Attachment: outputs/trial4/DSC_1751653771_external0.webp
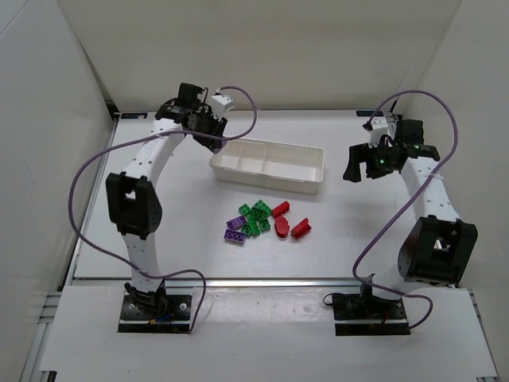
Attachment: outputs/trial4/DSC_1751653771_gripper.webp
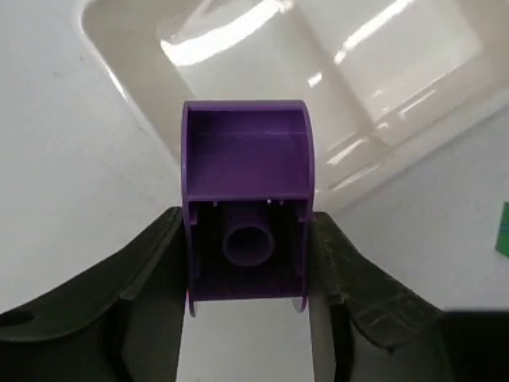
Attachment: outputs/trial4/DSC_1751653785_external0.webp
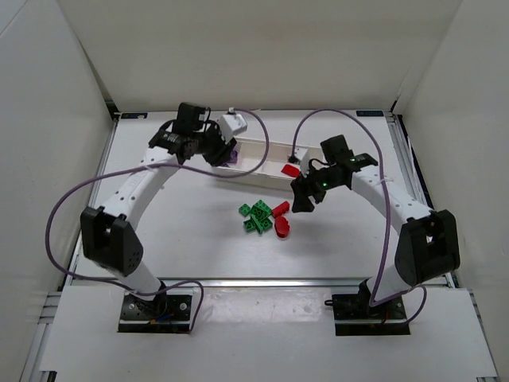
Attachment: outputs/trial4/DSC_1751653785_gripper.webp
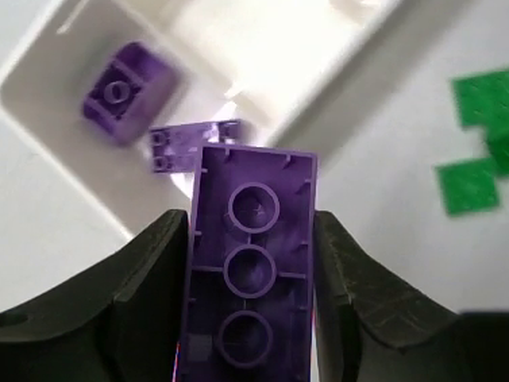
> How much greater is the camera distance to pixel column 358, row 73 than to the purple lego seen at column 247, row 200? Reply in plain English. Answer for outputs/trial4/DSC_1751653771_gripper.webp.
Pixel column 358, row 73 is 18.0cm farther back.
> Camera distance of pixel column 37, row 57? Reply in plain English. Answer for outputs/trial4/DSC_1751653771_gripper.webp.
32.1cm, roughly.
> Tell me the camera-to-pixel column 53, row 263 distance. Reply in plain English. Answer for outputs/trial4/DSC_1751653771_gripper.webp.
Pixel column 53, row 263 sits about 34.6cm away.
